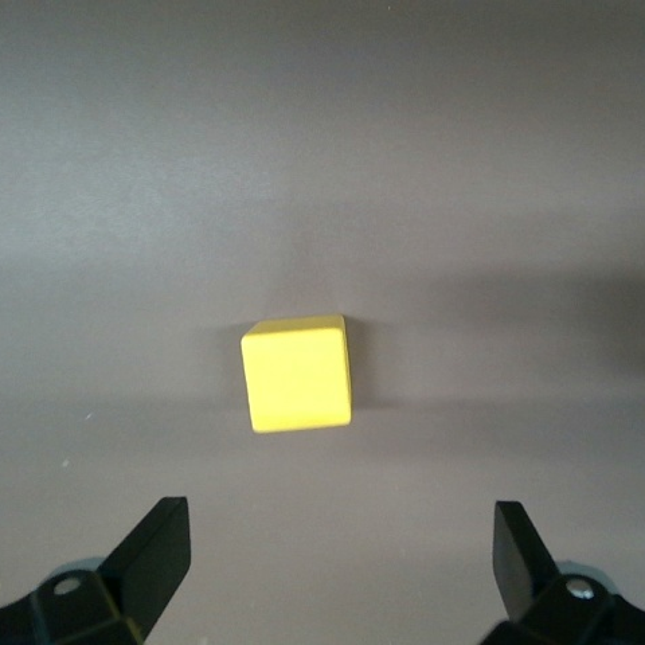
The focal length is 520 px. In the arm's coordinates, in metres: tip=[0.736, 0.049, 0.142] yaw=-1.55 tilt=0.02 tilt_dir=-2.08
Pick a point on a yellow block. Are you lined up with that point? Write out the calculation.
Yellow block: pixel (294, 356)
Spot straight below the gripper: (353, 416)
Offset right in the image ≈ -0.027 m
Offset up in the image ≈ 0.033 m
Image right, in the arm's axes = (cos(yaw), sin(yaw)) = (cos(-1.55), sin(-1.55)) = (0.021, -1.000)
Image up, in the arm's axes = (-sin(yaw), cos(yaw)) = (1.000, 0.021)
Move = offset right · image right + offset up · image up = -0.027 · (0.021, -1.000) + 0.033 · (1.000, 0.021) = (0.032, 0.028) m
Goal = tip + move = (0.736, 0.049) + (0.032, 0.028) = (0.768, 0.077) m
Distance to move = √(0.032² + 0.028²) = 0.043 m
Lined up (within 0.02 m)? 0.043 ≥ 0.02, so no
